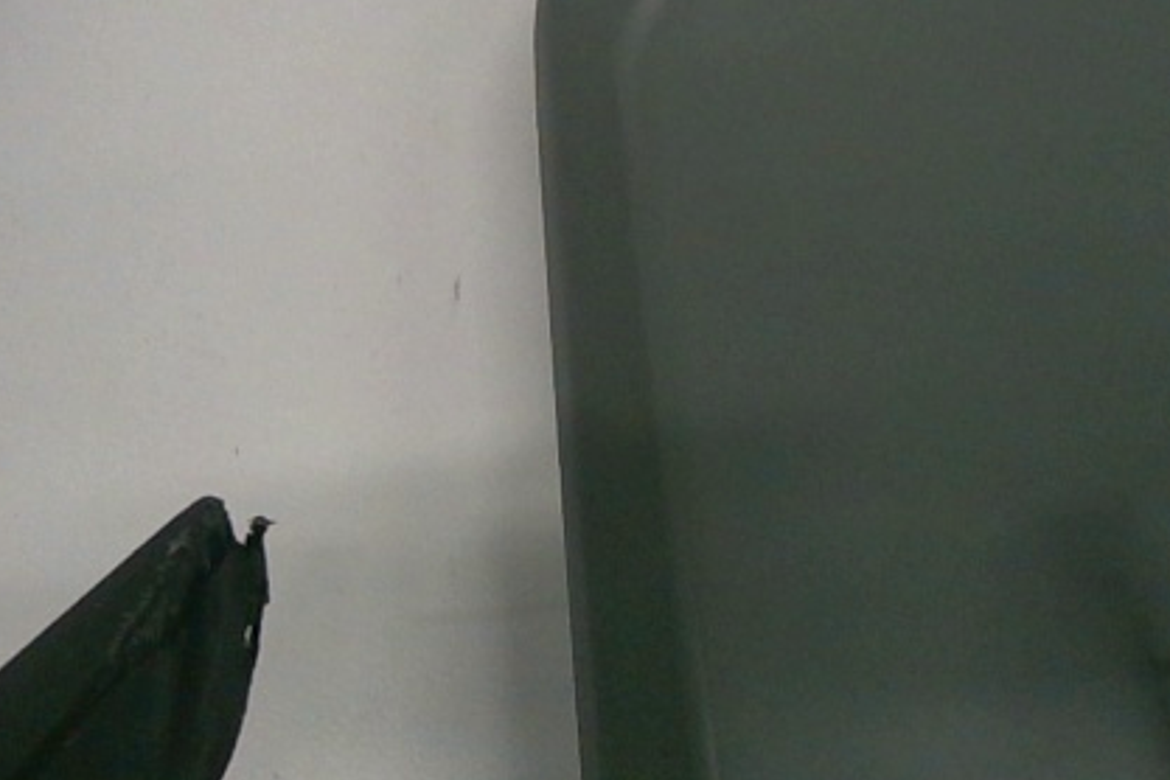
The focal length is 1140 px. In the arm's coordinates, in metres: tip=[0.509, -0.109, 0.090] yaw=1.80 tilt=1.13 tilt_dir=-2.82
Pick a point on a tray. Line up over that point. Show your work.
Tray: at (1011, 105)
Spot straight below the gripper: (736, 604)
Error right in the image ≈ 0.042 m
Error up in the image ≈ 0.062 m
Image right, in the arm's axes = (cos(yaw), sin(yaw)) = (cos(1.80), sin(1.80)) = (-0.227, 0.974)
Image up, in the arm's axes = (-sin(yaw), cos(yaw)) = (-0.974, -0.227)
Move = error right × image right + error up × image up = 0.042 × (-0.227, 0.974) + 0.062 × (-0.974, -0.227) = (-0.070, 0.027) m
Target = tip + move = (0.509, -0.109) + (-0.070, 0.027) = (0.439, -0.082) m
Distance to move = √((-0.070)² + 0.027²) = 0.075 m
Lined up before moving (within 0.02 m)? 0.075 ≥ 0.02, so no
